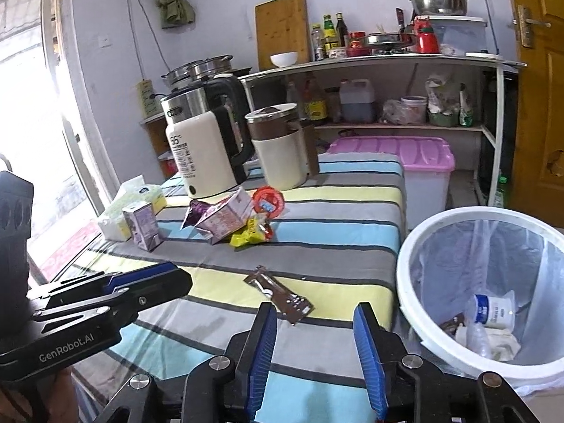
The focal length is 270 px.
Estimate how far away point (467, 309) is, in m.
0.333
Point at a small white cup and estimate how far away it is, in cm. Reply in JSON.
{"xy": [494, 309], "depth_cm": 30.3}
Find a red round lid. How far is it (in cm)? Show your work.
Location: (269, 203)
Edge pixels: (252, 195), (284, 208)
Size in the image = √((284 − 252)² + (208 − 195)²) = 35 px
Physical size ≈ 4.9 cm
Depth = focal length × physical size ÷ size in the image = 270 × 4.9 ÷ 35 = 37.8 cm
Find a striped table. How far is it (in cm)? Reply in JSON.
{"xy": [215, 291], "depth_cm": 28.4}
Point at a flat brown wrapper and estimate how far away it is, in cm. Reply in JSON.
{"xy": [278, 294], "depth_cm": 25.8}
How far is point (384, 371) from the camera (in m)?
0.076
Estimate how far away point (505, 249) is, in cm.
31.1
